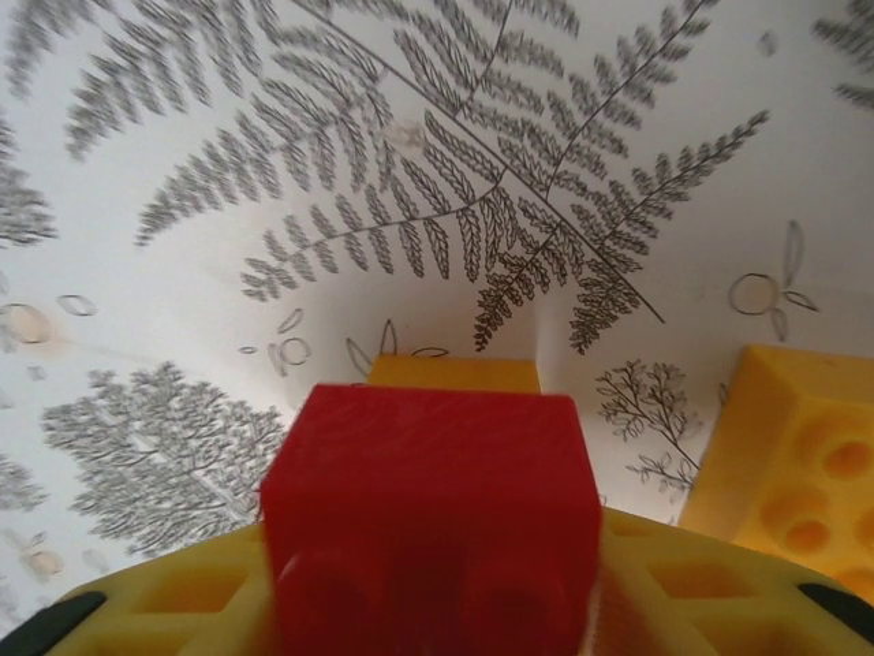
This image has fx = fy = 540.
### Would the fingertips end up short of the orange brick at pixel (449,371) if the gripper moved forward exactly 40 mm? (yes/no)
No

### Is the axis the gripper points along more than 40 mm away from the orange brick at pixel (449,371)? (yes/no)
No

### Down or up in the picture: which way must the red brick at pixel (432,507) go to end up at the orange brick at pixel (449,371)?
Up

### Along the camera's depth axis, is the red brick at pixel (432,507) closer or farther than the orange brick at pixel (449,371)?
Closer

